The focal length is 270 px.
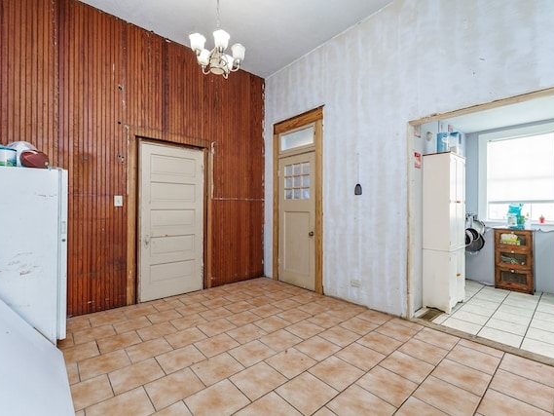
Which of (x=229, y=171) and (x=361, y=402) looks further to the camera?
(x=229, y=171)

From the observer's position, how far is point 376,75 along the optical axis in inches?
126

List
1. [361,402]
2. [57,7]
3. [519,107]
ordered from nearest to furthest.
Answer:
[361,402]
[57,7]
[519,107]

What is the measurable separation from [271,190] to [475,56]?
321 cm

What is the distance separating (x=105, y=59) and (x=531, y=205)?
6567 millimetres

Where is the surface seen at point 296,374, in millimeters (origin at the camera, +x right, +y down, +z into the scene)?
(150, 1263, 2022)

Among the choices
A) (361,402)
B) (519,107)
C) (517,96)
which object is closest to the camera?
(361,402)

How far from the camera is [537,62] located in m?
2.11

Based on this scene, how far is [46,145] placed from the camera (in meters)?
2.97

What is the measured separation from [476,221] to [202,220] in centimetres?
473

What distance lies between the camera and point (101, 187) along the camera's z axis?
10.8ft

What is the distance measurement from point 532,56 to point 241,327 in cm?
359

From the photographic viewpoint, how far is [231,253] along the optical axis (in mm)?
4449

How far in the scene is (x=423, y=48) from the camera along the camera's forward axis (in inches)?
110

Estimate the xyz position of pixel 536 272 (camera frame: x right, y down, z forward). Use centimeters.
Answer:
(407, 100, 406)

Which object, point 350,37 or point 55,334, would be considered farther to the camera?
point 350,37

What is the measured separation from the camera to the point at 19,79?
2.84 meters

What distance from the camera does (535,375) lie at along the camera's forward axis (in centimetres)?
197

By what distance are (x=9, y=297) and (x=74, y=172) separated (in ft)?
4.75

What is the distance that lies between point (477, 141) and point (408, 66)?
289 cm

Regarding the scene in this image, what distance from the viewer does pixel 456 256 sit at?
3.31 meters

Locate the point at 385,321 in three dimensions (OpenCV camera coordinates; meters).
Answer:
(1.20, 1.26, 2.93)
